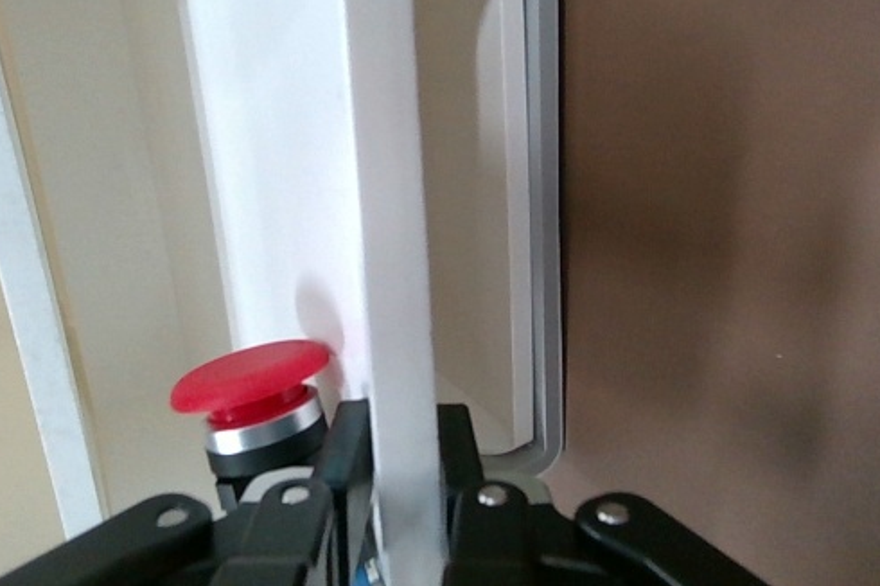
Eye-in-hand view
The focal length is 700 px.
i need the depth for the red button
It's about 0.158 meters away.

Compute the real length of the red button.
I'd guess 0.034 meters.

